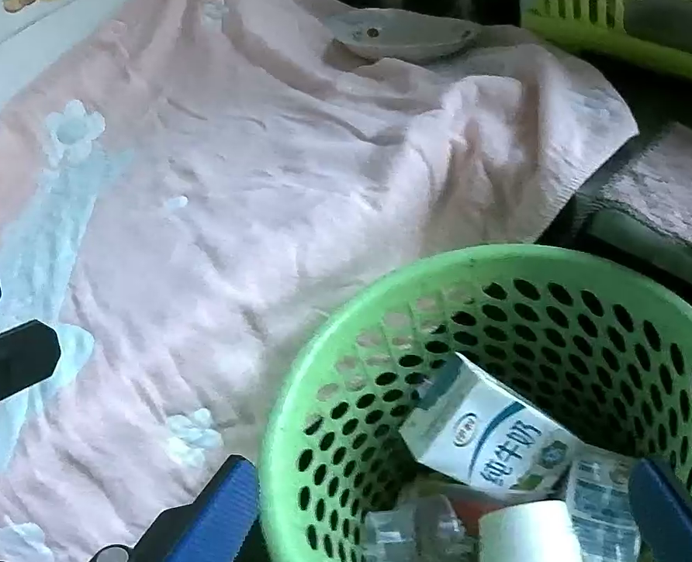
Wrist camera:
The range from the camera to the spot at (x=619, y=43) is 14.9 in.
The range from the camera to the spot at (x=655, y=191) is 10.4 in.
The additional distance from the camera to the spot at (x=133, y=505), beyond the spot at (x=691, y=399), is 1.5 in.
The depth of the spot at (x=434, y=114) is 13.4 in.
The distance from the camera to the spot at (x=610, y=405) is 12.2 in.
The distance from the camera to the spot at (x=170, y=505) is 10.8 in.
The 3D distance between the spot at (x=434, y=114) and the spot at (x=619, y=43) comes to 9.2 in.
